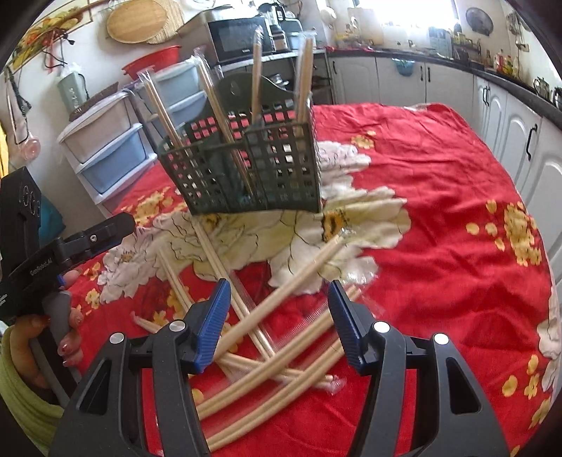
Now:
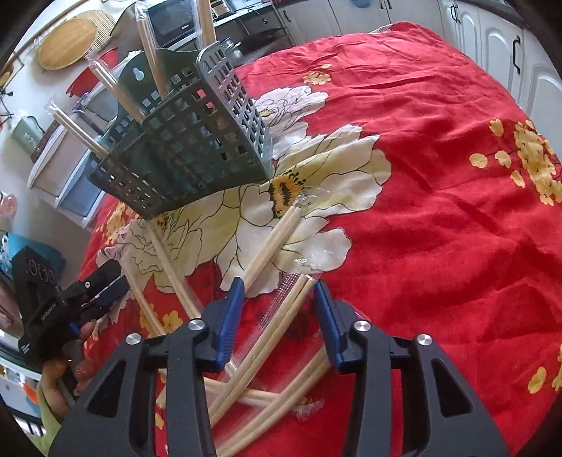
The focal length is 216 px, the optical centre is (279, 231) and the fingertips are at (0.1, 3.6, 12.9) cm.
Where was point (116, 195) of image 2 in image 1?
[175, 183]
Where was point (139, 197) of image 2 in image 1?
[199, 192]
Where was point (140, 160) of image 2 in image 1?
[215, 161]
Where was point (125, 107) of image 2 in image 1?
[214, 111]
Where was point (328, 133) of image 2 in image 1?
[368, 189]
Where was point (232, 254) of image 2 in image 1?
[284, 260]
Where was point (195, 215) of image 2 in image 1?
[253, 223]
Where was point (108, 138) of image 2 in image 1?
[181, 130]
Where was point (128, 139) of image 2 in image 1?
[211, 140]
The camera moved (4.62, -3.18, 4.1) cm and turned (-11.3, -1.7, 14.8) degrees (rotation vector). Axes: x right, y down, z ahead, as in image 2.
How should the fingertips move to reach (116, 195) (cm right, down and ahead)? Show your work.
Same point in image 1: (175, 183)
Lens distortion: too large to triangulate
Estimated depth ≈ 18.9 cm
Right of the camera ≈ -18.2 cm
Down from the camera ≈ -4.0 cm
Offset = (right, down, depth) - fingertips = (-18.2, -4.0, 18.9) - (0.1, 3.6, 12.9) = (-18.3, -7.6, 6.0) cm
Is that point where the fingertips would close? no
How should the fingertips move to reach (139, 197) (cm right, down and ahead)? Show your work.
Same point in image 1: (199, 192)
Lens distortion: too large to triangulate
Estimated depth ≈ 19.7 cm
Right of the camera ≈ -15.1 cm
Down from the camera ≈ -3.7 cm
Offset = (right, down, depth) - fingertips = (-15.1, -3.7, 19.7) - (0.1, 3.6, 12.9) = (-15.2, -7.3, 6.8) cm
Is that point where the fingertips would close? no
